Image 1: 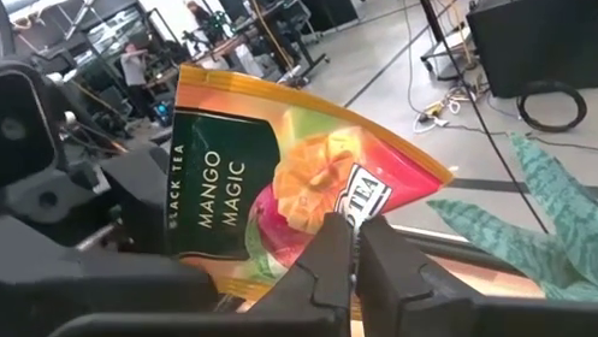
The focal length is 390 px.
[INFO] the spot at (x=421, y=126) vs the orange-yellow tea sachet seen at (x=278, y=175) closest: The orange-yellow tea sachet seen at (x=278, y=175)
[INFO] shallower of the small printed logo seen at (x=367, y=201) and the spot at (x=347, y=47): The small printed logo seen at (x=367, y=201)
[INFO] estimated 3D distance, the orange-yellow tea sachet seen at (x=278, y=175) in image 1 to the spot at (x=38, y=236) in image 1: 3.2 inches
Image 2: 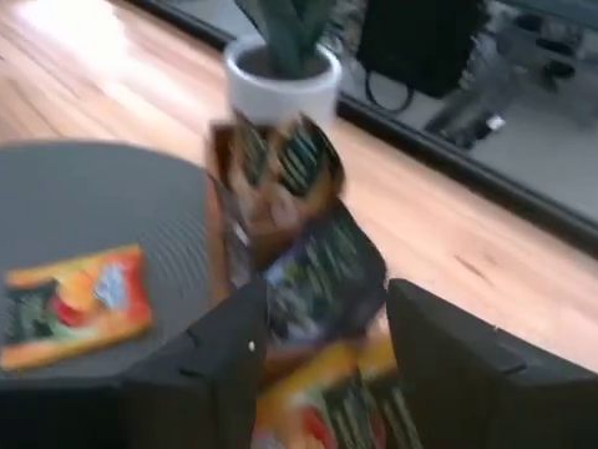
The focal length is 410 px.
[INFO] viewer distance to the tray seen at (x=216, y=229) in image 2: 8.8 inches
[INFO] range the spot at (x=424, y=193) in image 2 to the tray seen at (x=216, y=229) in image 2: 7.8 inches
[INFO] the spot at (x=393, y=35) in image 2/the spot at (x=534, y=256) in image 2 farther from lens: The spot at (x=393, y=35) in image 2
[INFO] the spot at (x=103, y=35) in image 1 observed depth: 196.9 inches
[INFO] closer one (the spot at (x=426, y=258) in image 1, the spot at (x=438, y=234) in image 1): The spot at (x=426, y=258) in image 1
